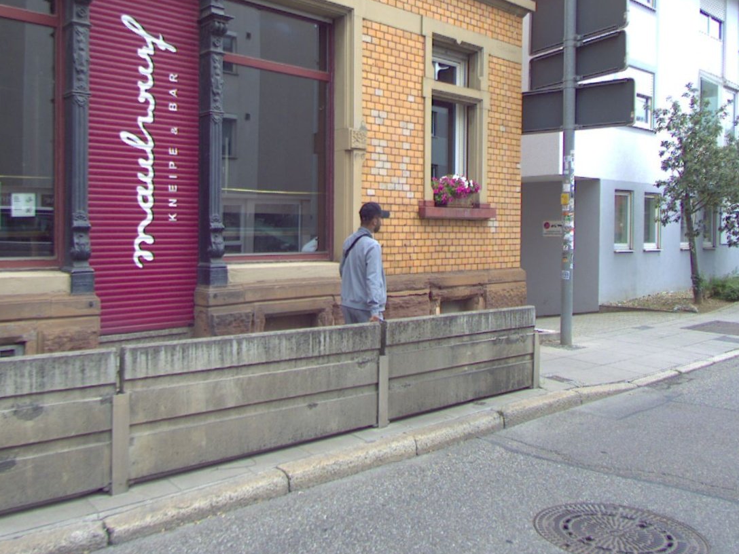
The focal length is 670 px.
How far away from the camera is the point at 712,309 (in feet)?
47.1

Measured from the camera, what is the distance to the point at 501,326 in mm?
6300

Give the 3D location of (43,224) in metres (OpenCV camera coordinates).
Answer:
(-2.79, -0.43, 5.49)

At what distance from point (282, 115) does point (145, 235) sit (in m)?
7.00

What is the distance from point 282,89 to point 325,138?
444 centimetres

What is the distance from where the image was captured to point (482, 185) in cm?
890

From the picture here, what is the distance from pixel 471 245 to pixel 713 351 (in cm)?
360

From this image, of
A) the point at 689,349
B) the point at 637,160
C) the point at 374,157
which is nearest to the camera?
the point at 374,157

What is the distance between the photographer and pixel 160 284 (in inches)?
234

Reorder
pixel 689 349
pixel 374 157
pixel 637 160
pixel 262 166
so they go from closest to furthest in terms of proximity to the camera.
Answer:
pixel 374 157
pixel 689 349
pixel 262 166
pixel 637 160

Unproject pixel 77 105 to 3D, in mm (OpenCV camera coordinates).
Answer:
(-2323, -1311, 5089)

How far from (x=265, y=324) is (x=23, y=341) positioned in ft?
7.77

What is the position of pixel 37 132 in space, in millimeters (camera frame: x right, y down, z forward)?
(-3119, -1299, 5980)

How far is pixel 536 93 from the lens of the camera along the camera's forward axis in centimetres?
996

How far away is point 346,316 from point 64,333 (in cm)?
234

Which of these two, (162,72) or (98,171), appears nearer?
(98,171)

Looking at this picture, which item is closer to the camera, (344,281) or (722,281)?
(344,281)

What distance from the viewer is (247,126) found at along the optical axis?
1188 cm

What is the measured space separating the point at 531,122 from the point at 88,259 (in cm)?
688

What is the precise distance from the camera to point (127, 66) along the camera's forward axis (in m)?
5.57

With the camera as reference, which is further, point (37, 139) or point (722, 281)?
point (722, 281)

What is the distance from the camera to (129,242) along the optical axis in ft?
18.7

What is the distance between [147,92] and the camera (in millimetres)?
5736
